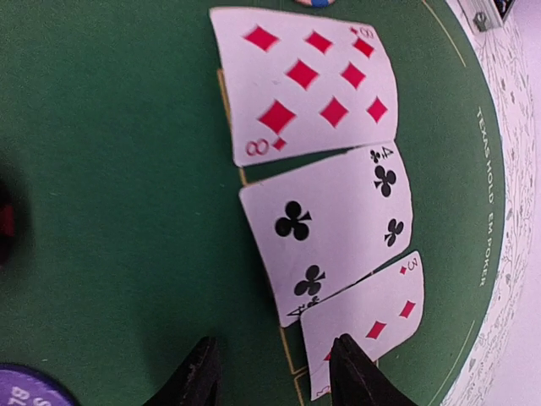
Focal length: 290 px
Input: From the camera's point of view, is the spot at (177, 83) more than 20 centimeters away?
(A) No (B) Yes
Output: A
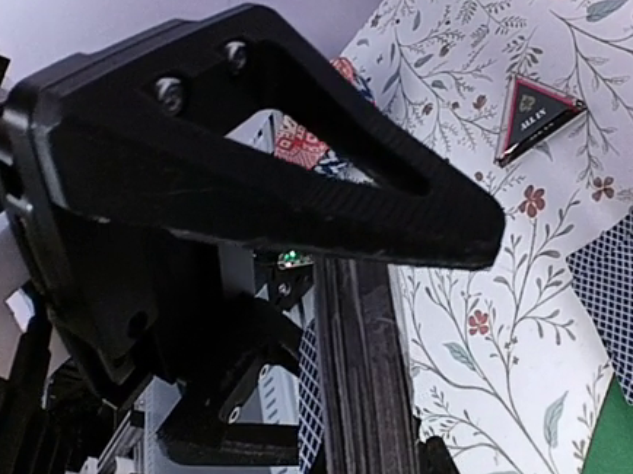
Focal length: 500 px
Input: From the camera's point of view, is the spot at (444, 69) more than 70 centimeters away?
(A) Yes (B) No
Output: B
